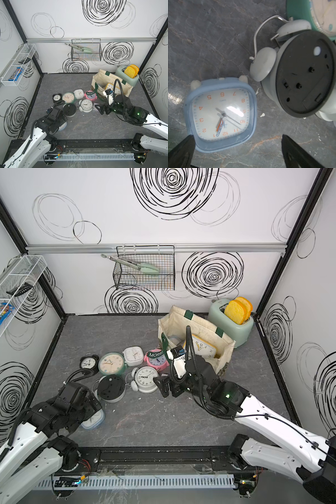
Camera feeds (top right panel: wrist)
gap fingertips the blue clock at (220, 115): 3.7 centimeters
